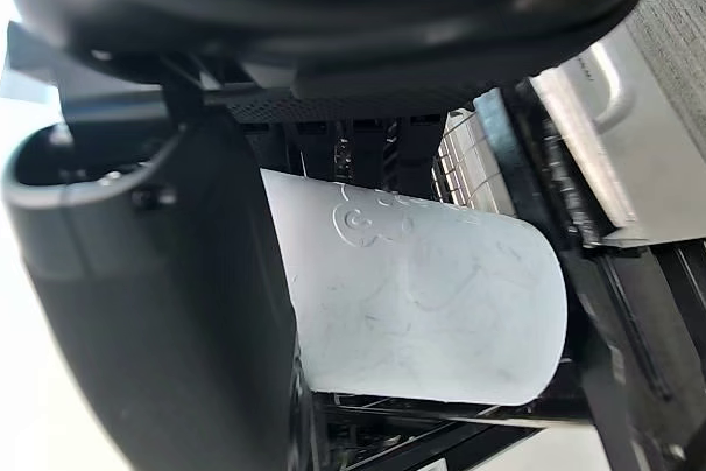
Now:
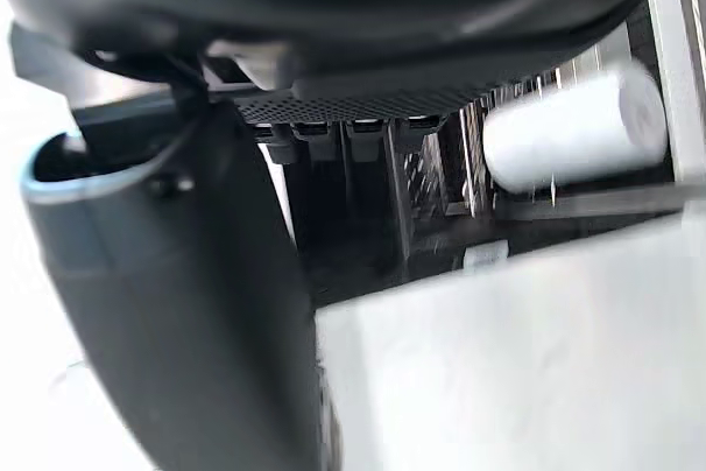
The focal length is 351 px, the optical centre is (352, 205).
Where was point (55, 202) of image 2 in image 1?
on the gripper
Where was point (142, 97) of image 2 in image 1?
moved
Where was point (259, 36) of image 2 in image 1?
on the gripper
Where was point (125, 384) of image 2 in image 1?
on the gripper
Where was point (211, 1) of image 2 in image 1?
on the gripper
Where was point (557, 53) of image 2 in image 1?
on the gripper
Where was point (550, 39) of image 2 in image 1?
on the gripper
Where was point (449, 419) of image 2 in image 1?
out of view
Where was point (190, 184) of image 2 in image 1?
on the gripper
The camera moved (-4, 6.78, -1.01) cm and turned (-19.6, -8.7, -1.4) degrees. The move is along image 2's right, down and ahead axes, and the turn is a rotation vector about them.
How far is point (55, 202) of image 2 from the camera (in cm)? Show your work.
Match in image 1: it moves with the camera, so can't triangulate
Estimated depth ≈ 4.0 cm
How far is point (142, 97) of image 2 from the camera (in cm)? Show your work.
Match in image 1: it moved, so can't triangulate
Estimated depth ≈ 4.6 cm
